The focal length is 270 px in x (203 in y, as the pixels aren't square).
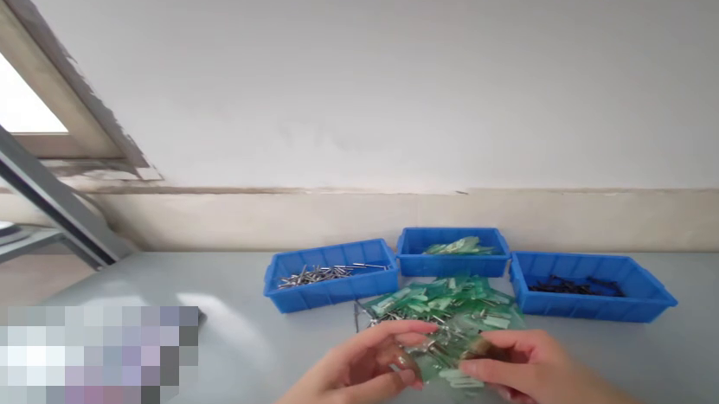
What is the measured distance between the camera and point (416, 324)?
178mm

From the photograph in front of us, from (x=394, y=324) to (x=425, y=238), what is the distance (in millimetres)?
241

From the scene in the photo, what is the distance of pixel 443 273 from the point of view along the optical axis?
32.5 centimetres

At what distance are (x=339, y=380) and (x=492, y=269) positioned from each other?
0.24 meters

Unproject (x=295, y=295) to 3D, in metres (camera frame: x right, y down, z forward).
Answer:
(-0.069, 0.137, 0.299)

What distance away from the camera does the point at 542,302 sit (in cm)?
22.8

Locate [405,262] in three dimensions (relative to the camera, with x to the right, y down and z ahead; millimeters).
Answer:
(60, 105, 337)

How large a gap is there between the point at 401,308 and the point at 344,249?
0.450 ft

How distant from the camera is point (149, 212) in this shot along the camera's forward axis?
1.666 ft

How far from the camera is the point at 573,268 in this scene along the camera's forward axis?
277 mm

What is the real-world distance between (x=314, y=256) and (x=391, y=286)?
0.12 meters

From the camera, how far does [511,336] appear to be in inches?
6.35

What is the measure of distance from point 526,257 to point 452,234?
0.387 feet

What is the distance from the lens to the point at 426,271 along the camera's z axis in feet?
1.09

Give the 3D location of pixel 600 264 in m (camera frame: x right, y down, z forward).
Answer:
(0.301, 0.099, 0.265)

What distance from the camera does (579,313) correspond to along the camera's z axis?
0.715 ft

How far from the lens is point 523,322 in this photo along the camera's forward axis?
226mm
